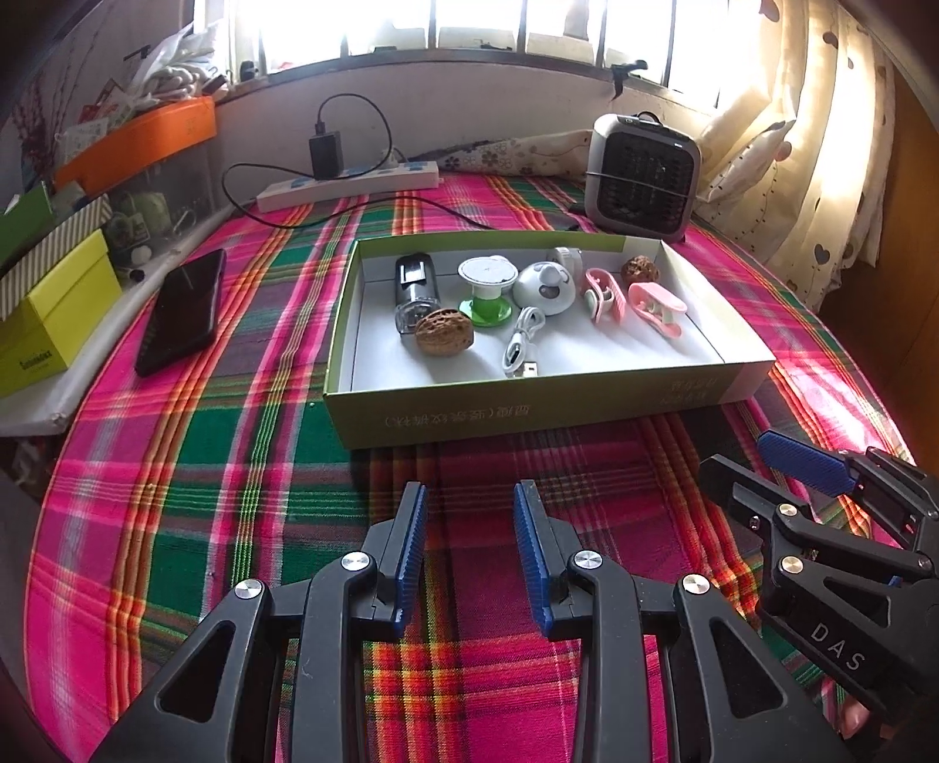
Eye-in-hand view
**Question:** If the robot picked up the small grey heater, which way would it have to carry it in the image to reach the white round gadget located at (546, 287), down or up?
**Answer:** down

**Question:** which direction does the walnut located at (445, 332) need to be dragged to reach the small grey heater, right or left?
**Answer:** right

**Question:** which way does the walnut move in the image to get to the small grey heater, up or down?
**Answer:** up

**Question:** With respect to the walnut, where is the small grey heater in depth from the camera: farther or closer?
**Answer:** farther

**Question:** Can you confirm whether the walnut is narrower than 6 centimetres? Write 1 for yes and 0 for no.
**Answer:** 1

